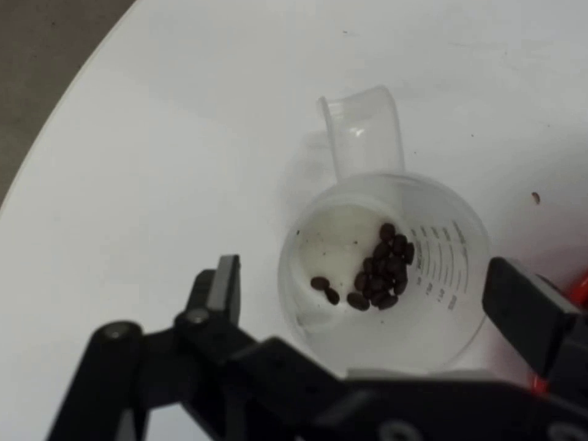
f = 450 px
Next: the spot at (297, 155) or the spot at (552, 347), which is closer to the camera? Return JSON.
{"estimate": "spot at (552, 347)"}

Say which is nearer to the lens: the spot at (574, 278) or the spot at (449, 411). Return JSON.
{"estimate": "spot at (449, 411)"}

Depth to the spot at (463, 114), please. [millimetres] Return JSON.
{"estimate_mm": 259}

If I'm looking through this camera, how far away is the spot at (7, 380), in millimetres? Return JSON.
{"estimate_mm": 262}

